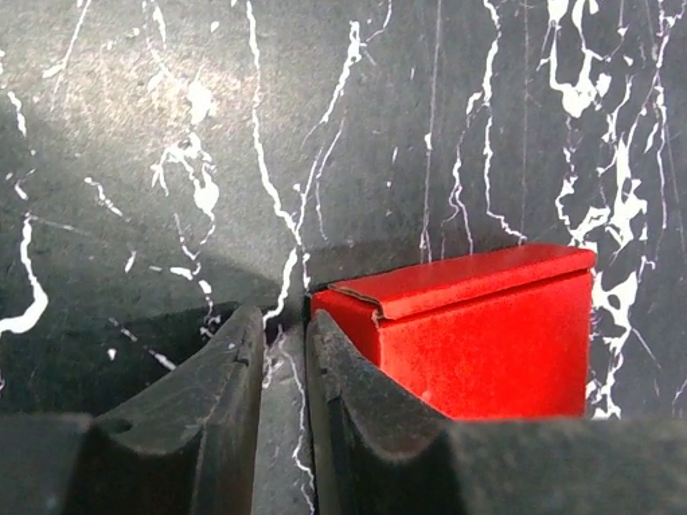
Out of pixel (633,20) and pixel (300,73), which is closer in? pixel (300,73)
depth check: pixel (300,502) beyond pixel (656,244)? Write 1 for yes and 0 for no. 0
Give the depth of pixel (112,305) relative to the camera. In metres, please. 0.129
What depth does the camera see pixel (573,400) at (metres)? 0.184
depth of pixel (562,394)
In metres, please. 0.181
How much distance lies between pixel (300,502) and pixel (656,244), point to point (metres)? 0.172
